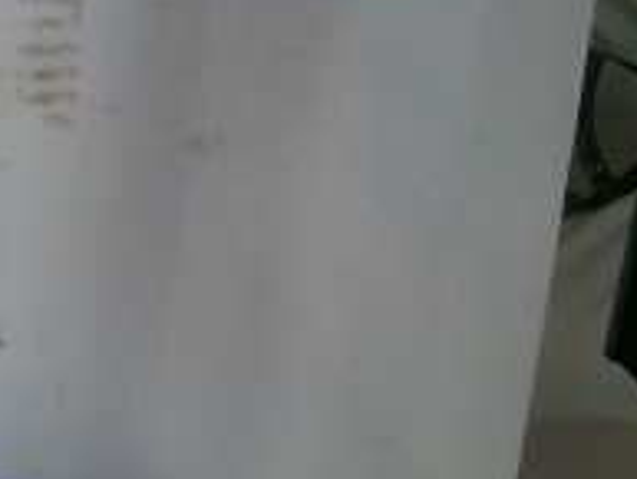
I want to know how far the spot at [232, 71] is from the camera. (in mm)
Looks like 317 mm.
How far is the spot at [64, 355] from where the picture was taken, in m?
Around 0.34 m.
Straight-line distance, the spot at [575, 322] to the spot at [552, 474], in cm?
Estimated: 66 cm.
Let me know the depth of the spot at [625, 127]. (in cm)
The depth is 82 cm.
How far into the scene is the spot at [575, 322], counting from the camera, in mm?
It's 478 mm away.
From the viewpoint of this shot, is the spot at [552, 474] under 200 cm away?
yes
